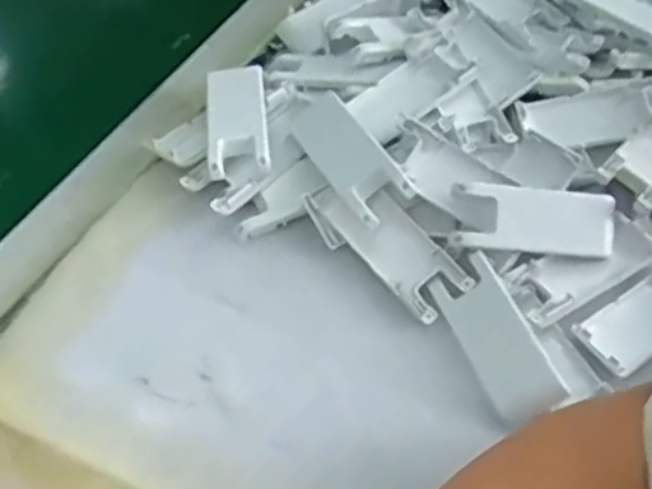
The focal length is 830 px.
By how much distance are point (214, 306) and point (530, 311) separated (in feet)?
0.61

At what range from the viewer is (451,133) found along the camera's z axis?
51.9 centimetres

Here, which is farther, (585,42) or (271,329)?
(585,42)

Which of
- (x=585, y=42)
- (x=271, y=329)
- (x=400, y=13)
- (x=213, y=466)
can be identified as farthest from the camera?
(x=400, y=13)

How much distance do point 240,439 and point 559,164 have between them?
247mm

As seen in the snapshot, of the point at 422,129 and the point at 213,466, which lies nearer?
the point at 213,466

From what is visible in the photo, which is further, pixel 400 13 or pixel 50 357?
pixel 400 13

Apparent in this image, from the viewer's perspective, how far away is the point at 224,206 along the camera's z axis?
0.51m

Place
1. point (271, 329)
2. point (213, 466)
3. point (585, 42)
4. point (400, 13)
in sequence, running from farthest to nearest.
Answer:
point (400, 13) → point (585, 42) → point (271, 329) → point (213, 466)

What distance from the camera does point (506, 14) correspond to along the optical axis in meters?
0.57

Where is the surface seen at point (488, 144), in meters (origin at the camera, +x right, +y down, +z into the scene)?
(0.104, -0.064, 0.531)

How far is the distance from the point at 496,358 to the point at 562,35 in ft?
0.77

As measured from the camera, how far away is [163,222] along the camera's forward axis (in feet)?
1.72

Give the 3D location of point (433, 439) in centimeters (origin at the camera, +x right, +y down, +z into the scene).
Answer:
(5.9, 10.7, 45.2)

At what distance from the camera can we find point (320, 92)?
1.802ft

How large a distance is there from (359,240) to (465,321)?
0.260 feet

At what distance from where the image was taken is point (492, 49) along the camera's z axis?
554 mm

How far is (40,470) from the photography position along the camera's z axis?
435 millimetres

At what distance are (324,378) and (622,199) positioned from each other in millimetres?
217

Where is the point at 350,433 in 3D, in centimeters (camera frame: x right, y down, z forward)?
(1.4, 10.4, 45.8)

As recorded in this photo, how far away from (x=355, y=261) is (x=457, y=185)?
7.6 centimetres

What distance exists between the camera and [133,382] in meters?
0.47

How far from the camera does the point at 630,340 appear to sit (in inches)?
21.59
